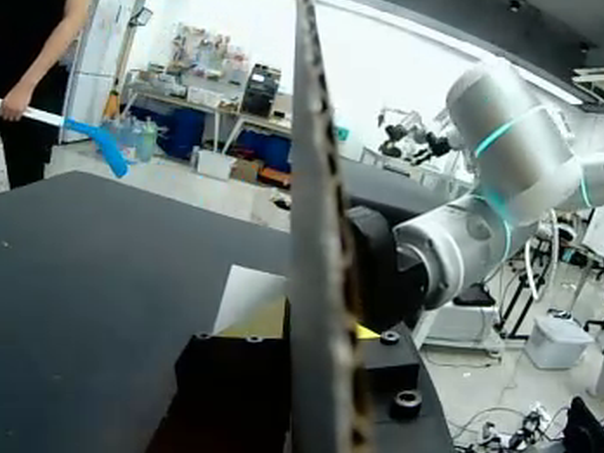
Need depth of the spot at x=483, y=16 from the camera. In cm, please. 392 centimeters.
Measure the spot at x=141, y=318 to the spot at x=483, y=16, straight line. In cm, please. 529 centimeters.
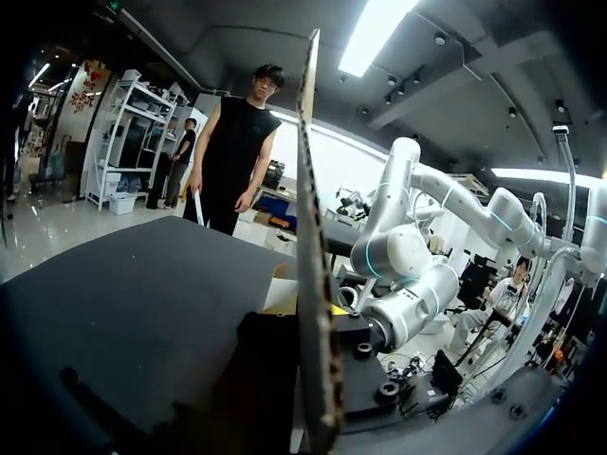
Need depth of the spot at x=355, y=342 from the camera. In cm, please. 6 centimeters.
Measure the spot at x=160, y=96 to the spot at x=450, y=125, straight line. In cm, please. 532 centimeters.
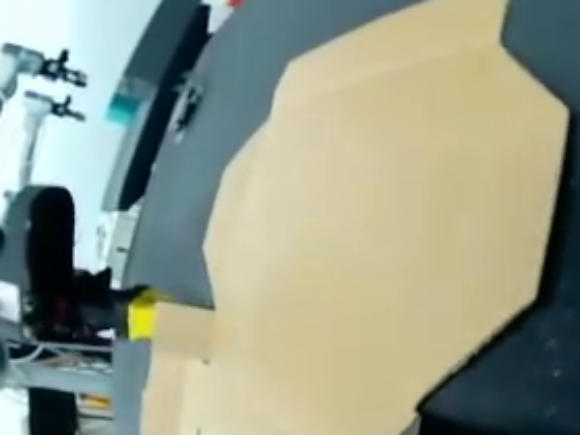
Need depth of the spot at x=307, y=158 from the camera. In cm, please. 24 centimeters.
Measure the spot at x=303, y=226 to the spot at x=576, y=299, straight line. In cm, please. 15 centimeters.
